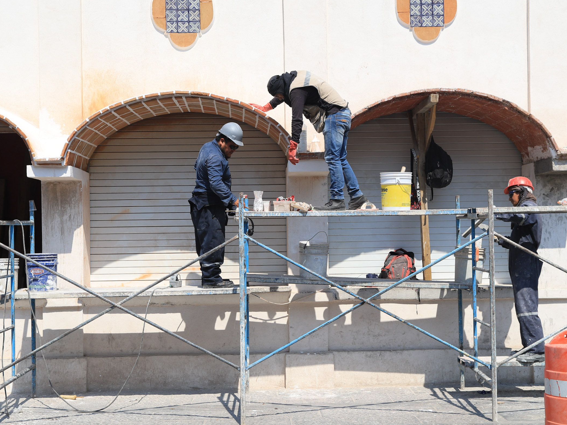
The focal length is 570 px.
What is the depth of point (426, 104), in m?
7.08
